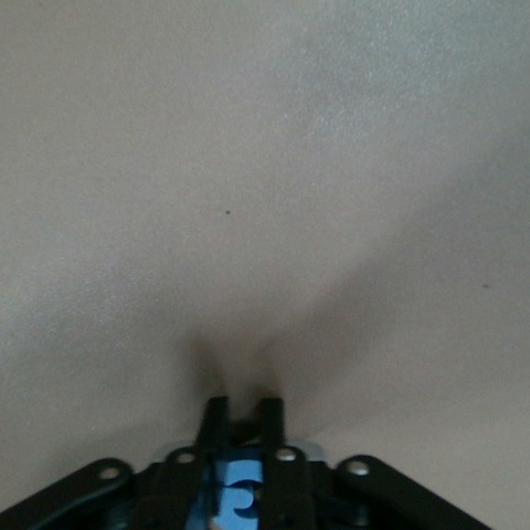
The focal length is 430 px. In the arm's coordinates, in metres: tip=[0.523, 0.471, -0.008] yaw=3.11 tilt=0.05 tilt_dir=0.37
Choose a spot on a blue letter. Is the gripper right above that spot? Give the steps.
Blue letter: pixel (237, 497)
Spot straight below the gripper: (245, 422)
Error right in the picture ≈ 0.000 m
Error up in the picture ≈ -0.017 m
Picture right, in the arm's axes = (cos(yaw), sin(yaw)) = (cos(3.11), sin(3.11)) = (-1.000, 0.032)
Picture up, in the arm's axes = (-sin(yaw), cos(yaw)) = (-0.032, -1.000)
Move = error right * picture right + error up * picture up = 0.000 * (-1.000, 0.032) + (-0.017) * (-0.032, -1.000) = (0.001, 0.017) m
Target = tip + move = (0.523, 0.471) + (0.001, 0.017) = (0.524, 0.488) m
Length of the move = sqrt(0.001^2 + 0.017^2) = 0.017 m
Lined up (within 0.02 m)? 0.017 < 0.02, so yes
